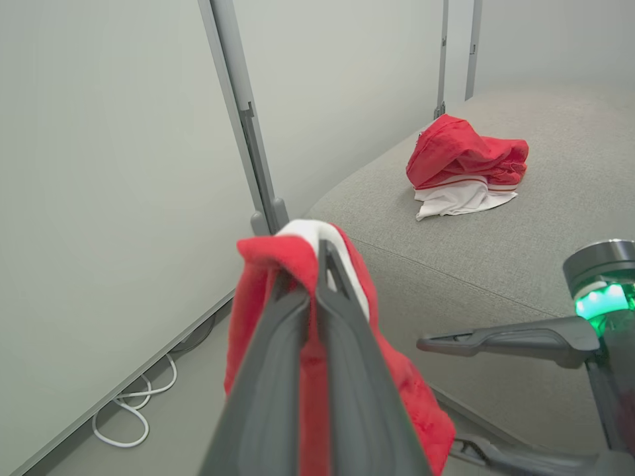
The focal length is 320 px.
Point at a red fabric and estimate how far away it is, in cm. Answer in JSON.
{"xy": [454, 153], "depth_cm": 42.7}
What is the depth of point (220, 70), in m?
0.648
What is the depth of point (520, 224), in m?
0.445
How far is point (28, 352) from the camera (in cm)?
50.9
